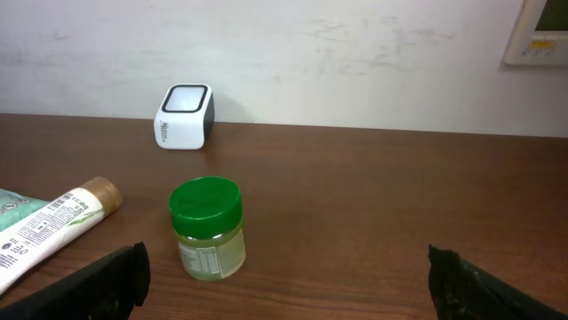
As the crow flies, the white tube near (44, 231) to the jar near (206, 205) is 18.5 cm.
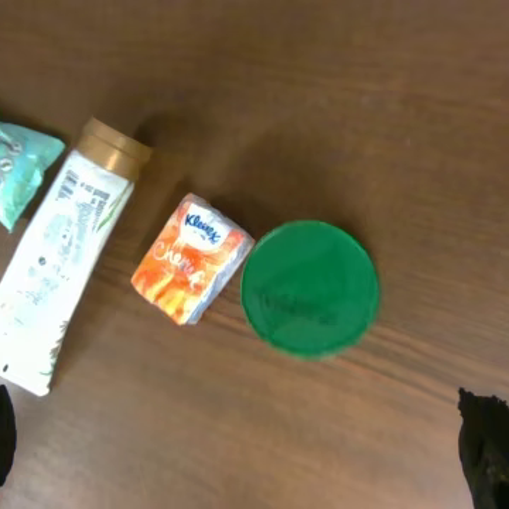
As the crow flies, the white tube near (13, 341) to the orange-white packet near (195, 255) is 16.0 cm.
